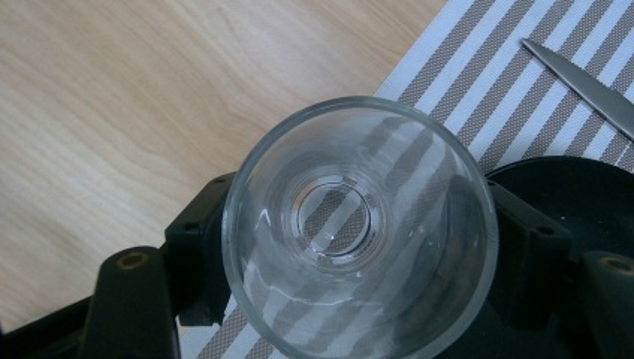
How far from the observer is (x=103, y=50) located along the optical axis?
0.655 ft

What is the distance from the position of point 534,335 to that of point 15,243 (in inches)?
12.51

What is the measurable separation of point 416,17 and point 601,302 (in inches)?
8.32

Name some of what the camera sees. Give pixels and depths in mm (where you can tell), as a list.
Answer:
- clear drinking glass [359, 231]
- knife blade [583, 83]: 225 mm

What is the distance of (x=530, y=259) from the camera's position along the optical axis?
70 mm

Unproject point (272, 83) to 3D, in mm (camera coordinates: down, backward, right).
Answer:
(-61, -208, -28)

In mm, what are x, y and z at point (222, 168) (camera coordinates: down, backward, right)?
(-7, -200, -58)

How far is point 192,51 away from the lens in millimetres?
205

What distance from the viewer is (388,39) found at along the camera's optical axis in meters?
0.217

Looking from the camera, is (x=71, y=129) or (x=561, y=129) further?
(x=561, y=129)

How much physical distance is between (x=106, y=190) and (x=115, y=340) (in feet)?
0.566

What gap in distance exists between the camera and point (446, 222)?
0.090 meters

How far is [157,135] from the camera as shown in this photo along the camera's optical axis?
0.198 metres

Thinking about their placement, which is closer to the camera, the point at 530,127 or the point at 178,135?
the point at 178,135

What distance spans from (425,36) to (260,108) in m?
0.122

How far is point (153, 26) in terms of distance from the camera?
20.4cm

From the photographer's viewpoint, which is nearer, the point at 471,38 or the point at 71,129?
the point at 71,129

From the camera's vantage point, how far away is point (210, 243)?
0.074 metres
